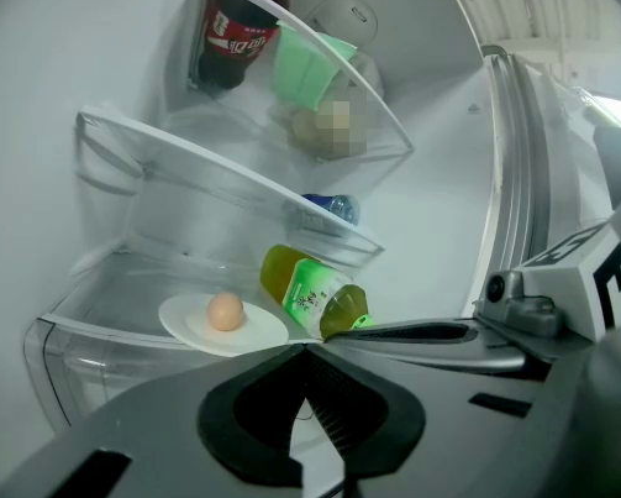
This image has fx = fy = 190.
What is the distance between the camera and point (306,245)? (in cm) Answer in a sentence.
Looking through the camera, point (306,245) is about 45.7cm away.
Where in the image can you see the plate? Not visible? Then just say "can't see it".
(253,329)
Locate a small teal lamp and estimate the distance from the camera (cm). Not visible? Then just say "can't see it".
can't see it
